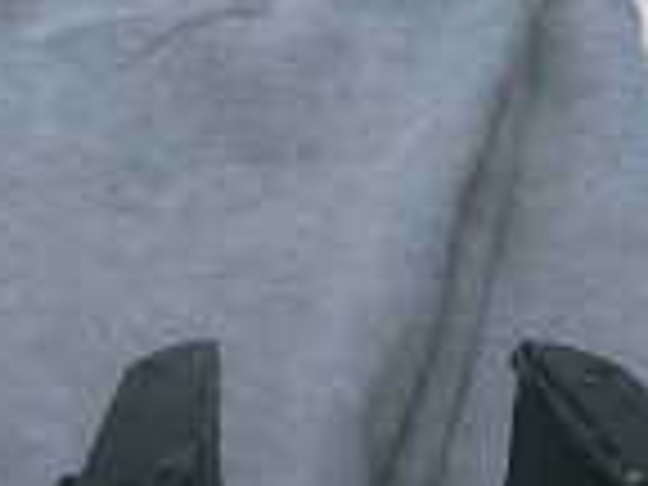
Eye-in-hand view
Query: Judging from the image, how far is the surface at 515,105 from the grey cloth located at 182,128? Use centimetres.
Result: 8 centimetres.
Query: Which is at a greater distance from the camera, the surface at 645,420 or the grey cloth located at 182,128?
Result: The grey cloth located at 182,128.
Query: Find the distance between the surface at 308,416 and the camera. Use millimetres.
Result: 183 millimetres.
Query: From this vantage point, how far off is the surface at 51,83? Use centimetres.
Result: 27 centimetres.
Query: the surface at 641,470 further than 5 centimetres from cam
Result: Yes.
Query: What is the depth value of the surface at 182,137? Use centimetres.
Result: 25 centimetres.
